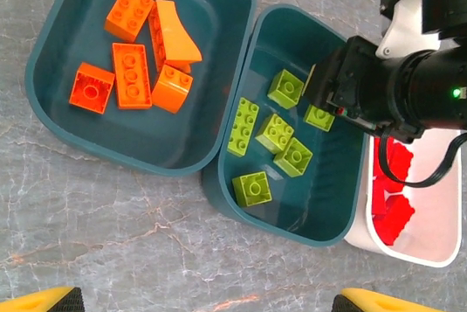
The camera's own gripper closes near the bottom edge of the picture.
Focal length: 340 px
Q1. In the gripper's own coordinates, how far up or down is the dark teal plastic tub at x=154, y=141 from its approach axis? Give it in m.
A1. down: 0.046

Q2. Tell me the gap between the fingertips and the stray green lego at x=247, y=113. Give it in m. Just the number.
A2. 0.315

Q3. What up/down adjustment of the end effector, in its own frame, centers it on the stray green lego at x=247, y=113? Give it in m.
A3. down: 0.031

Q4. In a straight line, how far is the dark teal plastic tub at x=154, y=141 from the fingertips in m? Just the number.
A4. 0.266

